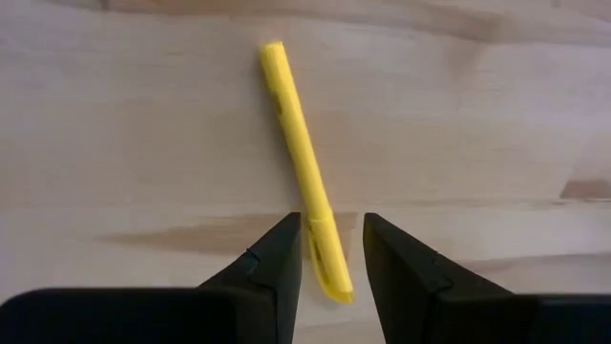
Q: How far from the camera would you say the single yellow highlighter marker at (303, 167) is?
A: 0.139 m
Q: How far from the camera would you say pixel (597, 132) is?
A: 0.175 m
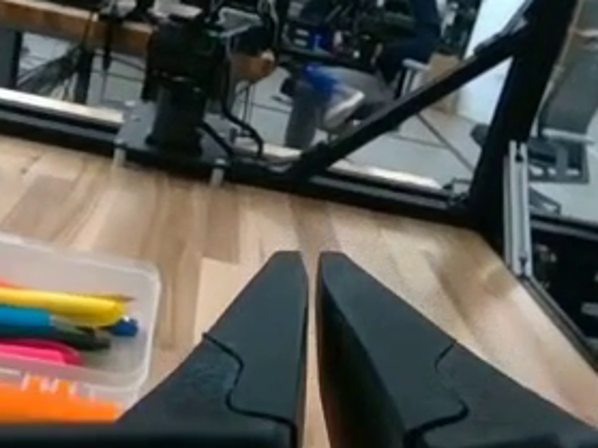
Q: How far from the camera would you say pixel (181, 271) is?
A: 0.565 m
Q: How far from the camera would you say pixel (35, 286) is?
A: 0.465 m
